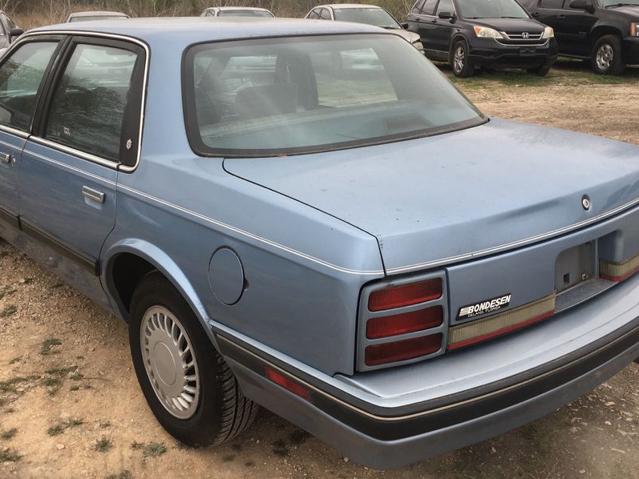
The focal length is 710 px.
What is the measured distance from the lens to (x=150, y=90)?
2754 mm

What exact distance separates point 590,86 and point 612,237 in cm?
1172

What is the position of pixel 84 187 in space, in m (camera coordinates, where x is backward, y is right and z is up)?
(-2.99, -1.00, 0.22)

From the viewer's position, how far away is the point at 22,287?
14.4 feet

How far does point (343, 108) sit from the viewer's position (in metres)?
3.02

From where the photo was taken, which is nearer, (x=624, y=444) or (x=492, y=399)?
(x=492, y=399)

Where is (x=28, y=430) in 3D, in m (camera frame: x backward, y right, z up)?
(-2.96, -1.22, -0.80)

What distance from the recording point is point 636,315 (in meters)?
2.47

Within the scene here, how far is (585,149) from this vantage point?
112 inches

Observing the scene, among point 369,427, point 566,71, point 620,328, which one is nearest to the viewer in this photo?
point 369,427

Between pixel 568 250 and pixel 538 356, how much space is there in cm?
40

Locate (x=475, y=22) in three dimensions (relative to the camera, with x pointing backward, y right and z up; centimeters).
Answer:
(-1376, 305, 425)

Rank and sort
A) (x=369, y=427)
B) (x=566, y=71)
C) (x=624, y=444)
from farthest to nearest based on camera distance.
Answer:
(x=566, y=71) → (x=624, y=444) → (x=369, y=427)

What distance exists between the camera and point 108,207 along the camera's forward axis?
9.33 ft

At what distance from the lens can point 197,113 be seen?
2698mm

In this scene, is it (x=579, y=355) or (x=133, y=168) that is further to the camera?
(x=133, y=168)

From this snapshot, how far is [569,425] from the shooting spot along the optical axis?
9.75ft

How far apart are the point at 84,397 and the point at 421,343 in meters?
1.83

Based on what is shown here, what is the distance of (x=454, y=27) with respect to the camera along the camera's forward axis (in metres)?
14.1

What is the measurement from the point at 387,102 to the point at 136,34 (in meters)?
1.12

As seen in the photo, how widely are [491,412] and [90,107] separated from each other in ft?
7.06

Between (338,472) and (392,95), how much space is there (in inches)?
64.1

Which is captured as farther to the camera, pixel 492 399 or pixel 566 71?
pixel 566 71
